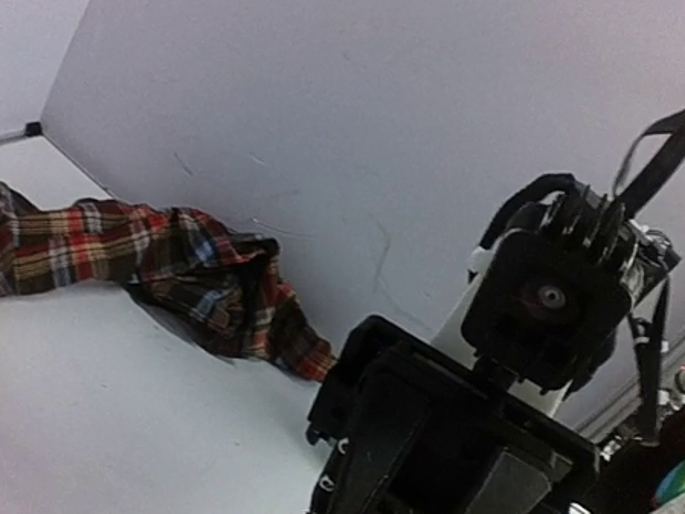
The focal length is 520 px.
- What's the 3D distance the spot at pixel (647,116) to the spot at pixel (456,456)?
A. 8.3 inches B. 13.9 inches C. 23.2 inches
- C.
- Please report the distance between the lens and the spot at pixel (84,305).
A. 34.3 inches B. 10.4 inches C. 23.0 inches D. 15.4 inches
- C.
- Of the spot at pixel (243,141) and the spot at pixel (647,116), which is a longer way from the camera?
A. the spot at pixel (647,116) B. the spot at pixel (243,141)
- B.
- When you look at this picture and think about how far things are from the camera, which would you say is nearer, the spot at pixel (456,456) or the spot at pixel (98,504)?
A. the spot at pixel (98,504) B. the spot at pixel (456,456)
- B.
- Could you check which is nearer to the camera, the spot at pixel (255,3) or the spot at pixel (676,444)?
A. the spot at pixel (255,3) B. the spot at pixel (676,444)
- A.
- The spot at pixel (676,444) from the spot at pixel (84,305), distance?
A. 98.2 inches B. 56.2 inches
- B.
